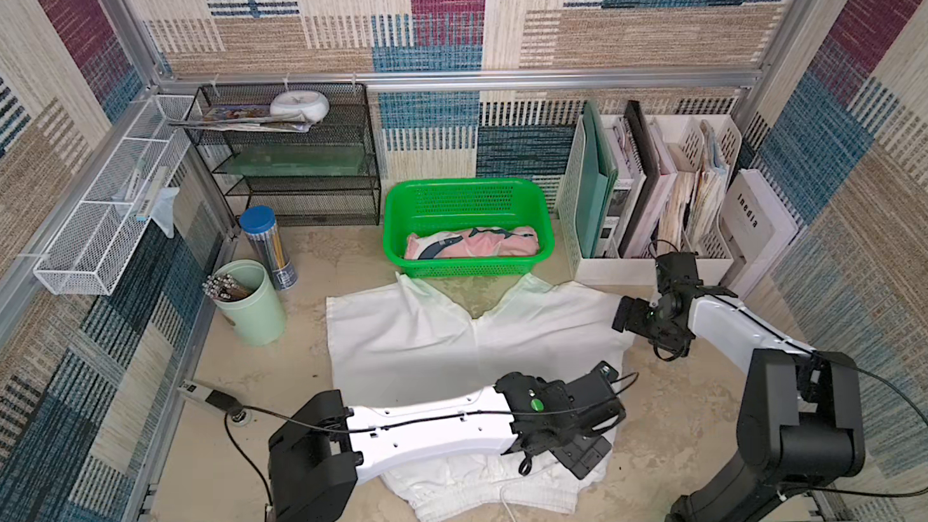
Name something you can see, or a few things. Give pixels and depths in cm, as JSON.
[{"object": "pink shark print shorts", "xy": [482, 241], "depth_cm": 106.8}, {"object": "green folder", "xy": [596, 185], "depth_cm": 88.4}, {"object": "grey Inedia magazine", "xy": [756, 227], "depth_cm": 95.8}, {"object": "green plastic basket", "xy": [478, 226], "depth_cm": 110.3}]
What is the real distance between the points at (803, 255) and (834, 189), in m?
0.14
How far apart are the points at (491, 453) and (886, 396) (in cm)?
65.1
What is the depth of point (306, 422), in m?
0.47
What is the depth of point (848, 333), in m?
0.79
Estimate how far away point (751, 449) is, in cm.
50.5
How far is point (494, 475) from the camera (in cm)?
81.9
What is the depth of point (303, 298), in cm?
107.5
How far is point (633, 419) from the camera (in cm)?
89.7
